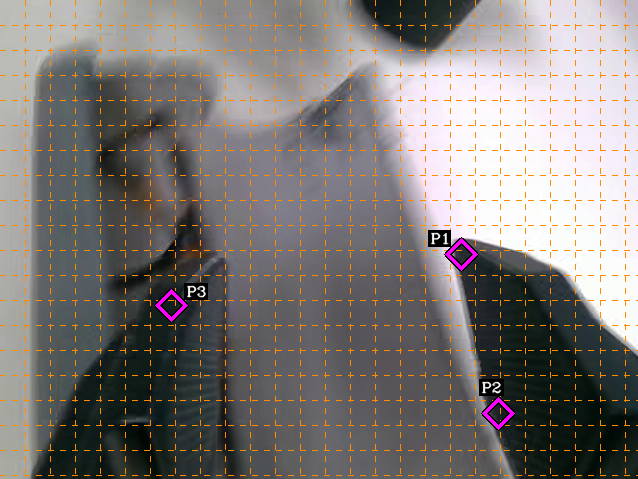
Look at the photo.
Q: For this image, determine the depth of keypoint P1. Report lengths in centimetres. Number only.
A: 10.0
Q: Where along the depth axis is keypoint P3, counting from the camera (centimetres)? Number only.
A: 7.2
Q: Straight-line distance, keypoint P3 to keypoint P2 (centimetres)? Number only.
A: 5.7
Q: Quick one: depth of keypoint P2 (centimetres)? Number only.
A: 8.5
